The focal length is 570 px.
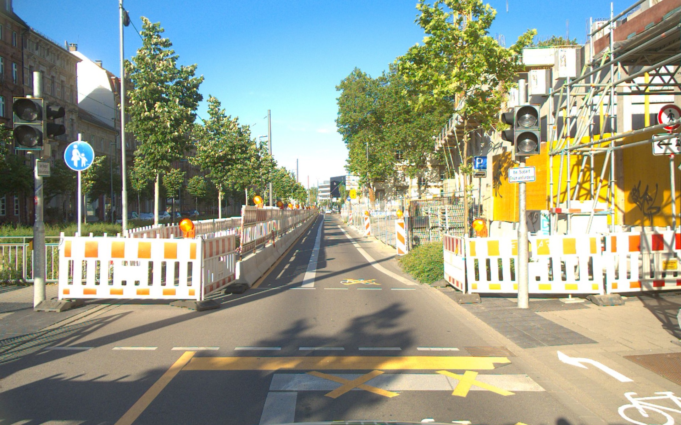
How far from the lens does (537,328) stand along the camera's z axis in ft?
24.6

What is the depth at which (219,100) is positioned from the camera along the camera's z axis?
1035 inches

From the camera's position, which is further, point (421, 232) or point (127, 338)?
point (421, 232)

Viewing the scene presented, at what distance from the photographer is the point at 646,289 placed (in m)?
9.50

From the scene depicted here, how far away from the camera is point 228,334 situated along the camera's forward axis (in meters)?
7.14

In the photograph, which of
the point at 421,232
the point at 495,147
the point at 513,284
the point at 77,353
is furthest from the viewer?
the point at 495,147

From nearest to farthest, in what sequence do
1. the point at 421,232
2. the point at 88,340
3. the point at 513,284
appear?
the point at 88,340
the point at 513,284
the point at 421,232

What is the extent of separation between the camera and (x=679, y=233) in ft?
29.7

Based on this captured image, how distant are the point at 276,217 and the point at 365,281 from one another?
7.31 meters

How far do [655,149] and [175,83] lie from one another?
39.2 ft

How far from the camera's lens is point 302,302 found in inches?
385

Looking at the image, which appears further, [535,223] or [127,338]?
[535,223]

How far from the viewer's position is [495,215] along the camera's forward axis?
18.5m

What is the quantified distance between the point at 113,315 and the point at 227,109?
733 inches

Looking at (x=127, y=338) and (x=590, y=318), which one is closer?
(x=127, y=338)

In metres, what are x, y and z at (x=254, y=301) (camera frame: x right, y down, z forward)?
(-1.58, 1.53, 9.85)

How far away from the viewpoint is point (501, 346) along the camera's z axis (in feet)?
22.0

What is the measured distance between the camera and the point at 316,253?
21416 millimetres

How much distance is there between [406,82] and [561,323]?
967 cm

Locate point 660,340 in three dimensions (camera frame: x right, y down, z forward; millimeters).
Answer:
(3567, 1417, 6486)

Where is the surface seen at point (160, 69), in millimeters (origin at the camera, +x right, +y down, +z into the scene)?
(-4971, -3554, 15343)

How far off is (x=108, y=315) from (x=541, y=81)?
934 inches

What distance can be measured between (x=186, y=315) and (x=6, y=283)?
4.97m
